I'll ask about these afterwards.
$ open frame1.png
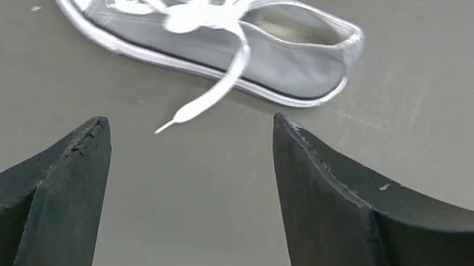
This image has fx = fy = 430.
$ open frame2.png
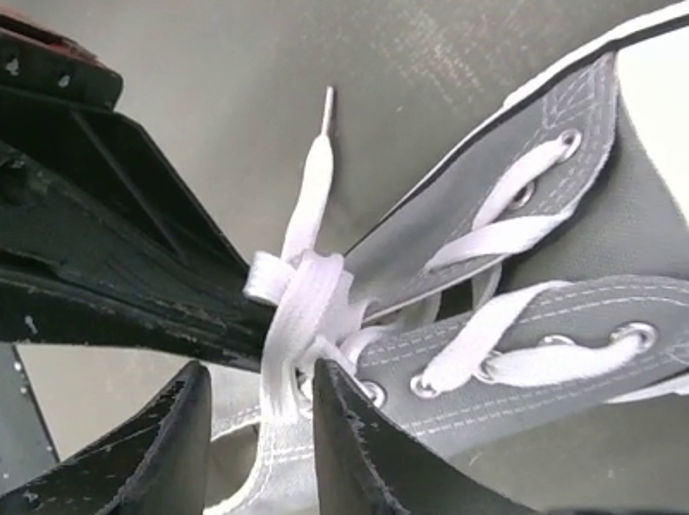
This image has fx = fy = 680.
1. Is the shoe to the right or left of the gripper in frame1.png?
left
